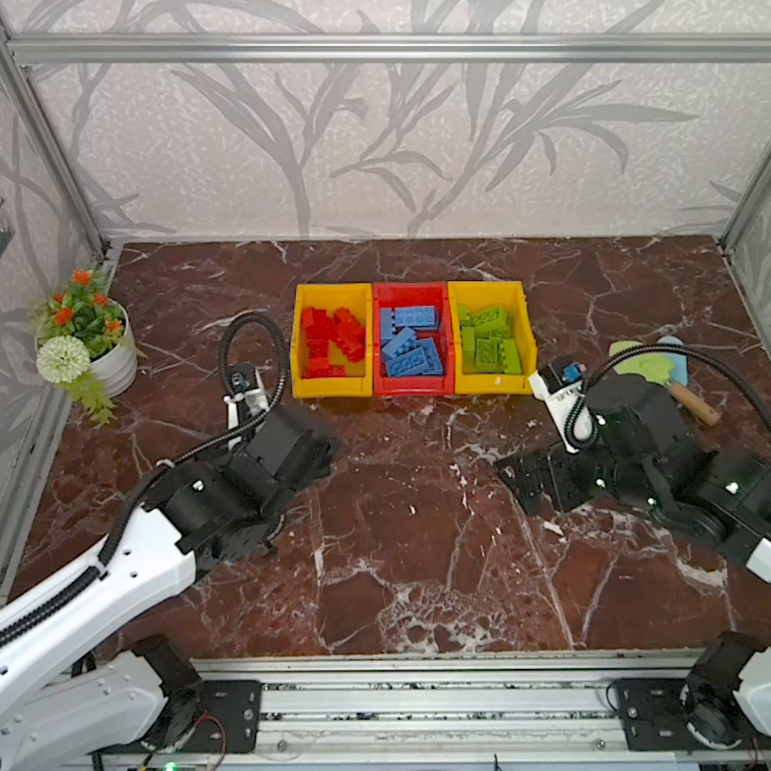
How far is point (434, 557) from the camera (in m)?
0.868
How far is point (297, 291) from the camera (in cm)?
105.6
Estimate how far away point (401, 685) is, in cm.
78.1
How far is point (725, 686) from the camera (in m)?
0.639
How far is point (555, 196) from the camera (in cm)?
120.4
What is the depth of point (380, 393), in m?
0.998
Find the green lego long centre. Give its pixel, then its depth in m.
(481, 352), 1.044 m
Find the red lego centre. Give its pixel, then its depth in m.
(321, 329), 1.040 m
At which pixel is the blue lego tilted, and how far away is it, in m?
(408, 354), 1.033 m
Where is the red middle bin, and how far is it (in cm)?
(389, 296), 111.2 cm
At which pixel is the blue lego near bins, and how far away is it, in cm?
(404, 316), 108.5 cm
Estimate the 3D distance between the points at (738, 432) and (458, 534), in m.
0.454
